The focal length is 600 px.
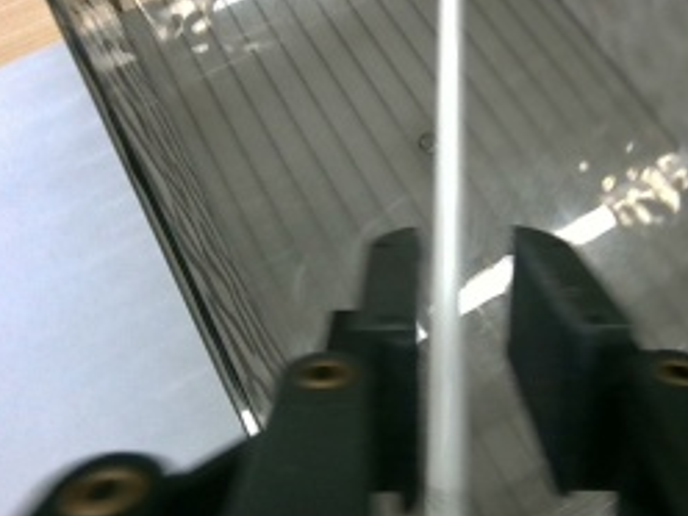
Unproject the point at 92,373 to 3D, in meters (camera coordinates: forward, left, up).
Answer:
(0.198, 0.077, -0.036)

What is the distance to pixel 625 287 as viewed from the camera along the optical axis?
0.18 m

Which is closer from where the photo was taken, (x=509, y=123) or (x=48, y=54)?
(x=509, y=123)

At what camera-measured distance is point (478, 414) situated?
173 millimetres

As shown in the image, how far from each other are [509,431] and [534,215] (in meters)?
0.07

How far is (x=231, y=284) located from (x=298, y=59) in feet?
0.33

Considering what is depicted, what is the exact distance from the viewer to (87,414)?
194 millimetres

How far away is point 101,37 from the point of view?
17.6 centimetres

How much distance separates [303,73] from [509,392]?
13.3 centimetres

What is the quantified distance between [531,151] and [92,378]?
0.16 m

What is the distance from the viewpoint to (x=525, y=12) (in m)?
0.21

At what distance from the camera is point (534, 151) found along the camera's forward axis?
198 millimetres

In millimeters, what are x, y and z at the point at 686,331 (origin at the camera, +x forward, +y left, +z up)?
(173, -104, -23)

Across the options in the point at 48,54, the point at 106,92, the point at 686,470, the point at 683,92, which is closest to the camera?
the point at 686,470

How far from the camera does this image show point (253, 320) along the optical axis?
0.17 m

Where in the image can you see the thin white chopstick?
[448, 140]

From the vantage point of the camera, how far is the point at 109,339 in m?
0.20

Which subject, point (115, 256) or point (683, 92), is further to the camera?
point (115, 256)
